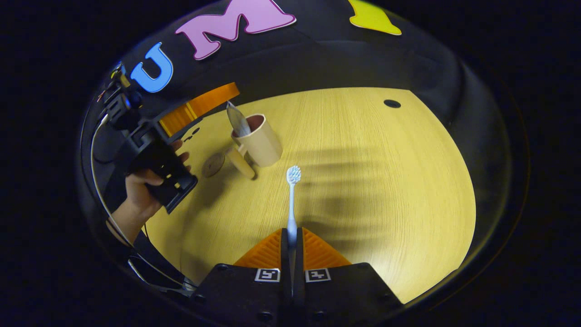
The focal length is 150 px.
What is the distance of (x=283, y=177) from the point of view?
0.286 meters

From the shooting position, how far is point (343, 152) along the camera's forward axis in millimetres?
278

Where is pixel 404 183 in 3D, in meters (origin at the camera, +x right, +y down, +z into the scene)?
(0.202, 0.032, 0.198)

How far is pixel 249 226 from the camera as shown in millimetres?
243

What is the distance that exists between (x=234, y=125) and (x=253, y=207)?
179mm

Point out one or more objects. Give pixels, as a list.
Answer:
- toothbrush (292,200)

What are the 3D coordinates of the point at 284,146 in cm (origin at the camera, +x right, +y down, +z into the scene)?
(-1.4, -5.7, 33.9)

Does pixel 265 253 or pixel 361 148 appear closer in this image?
pixel 265 253

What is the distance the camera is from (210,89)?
45.8 cm

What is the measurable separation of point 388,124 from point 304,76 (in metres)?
0.322

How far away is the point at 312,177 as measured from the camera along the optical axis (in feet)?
0.873

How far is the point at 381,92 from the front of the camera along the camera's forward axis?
0.362 m

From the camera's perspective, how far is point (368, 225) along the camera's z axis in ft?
0.606

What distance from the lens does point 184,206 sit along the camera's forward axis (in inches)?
12.93

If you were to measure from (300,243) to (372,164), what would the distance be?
21.6cm

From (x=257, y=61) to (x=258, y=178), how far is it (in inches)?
16.43

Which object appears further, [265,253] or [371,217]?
[371,217]
